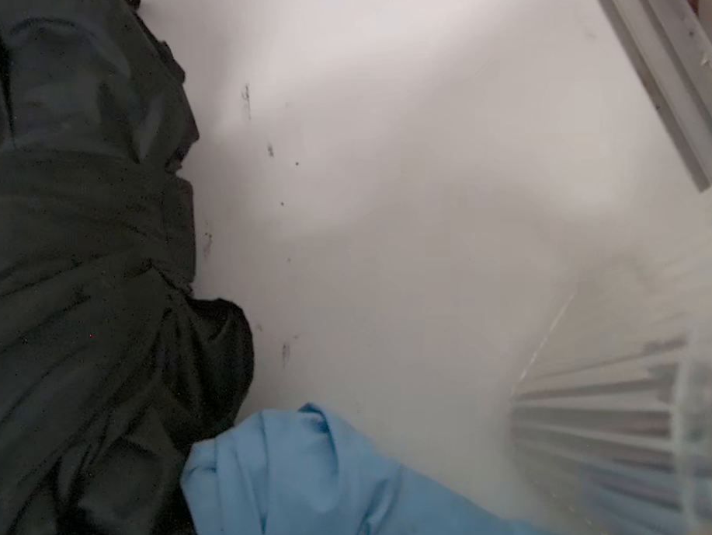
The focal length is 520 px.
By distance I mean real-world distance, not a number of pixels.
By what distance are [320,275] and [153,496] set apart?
84 mm

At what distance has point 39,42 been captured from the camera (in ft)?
0.435

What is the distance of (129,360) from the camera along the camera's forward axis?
121mm

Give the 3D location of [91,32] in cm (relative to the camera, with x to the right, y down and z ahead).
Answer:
(-6.4, -5.3, 13.3)

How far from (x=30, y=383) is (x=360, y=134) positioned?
0.125m

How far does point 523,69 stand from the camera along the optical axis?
195 millimetres

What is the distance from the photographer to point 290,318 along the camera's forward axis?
175 mm

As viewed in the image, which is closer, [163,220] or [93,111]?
[93,111]

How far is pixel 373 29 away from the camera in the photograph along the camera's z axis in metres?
0.200

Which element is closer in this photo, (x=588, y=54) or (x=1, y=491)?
(x=1, y=491)

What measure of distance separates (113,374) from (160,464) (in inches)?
0.85

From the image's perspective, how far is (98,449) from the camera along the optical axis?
114mm

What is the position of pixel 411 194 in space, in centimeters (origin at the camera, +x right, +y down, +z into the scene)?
(2.0, -2.3, 18.4)

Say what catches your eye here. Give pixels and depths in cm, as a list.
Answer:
- black umbrella (18, 287): 11.7 cm

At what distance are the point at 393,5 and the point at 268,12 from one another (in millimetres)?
47

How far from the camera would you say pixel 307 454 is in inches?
4.69

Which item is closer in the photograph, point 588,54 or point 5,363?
point 5,363

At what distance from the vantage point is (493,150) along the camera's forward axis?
18.7 centimetres
